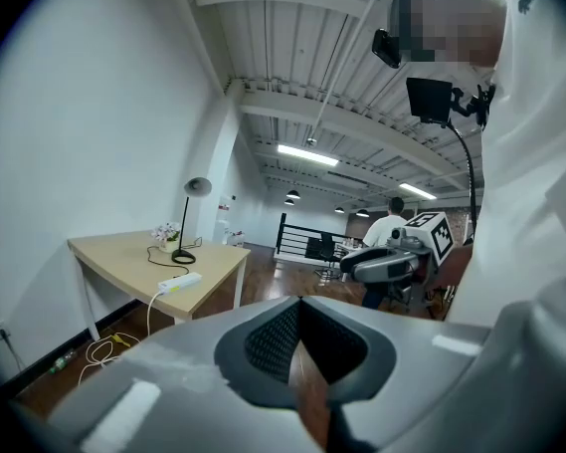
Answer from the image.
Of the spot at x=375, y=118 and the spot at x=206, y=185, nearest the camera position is the spot at x=206, y=185.
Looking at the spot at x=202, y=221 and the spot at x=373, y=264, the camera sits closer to the spot at x=373, y=264.
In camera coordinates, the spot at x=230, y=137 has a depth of one hundred eighty centimetres.
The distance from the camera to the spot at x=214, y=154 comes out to one hundred fifty-eight centimetres.
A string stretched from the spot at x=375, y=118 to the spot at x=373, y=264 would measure two hundred fifty-seven centimetres.
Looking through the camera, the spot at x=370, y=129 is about one hundred seventy-one centimetres away.
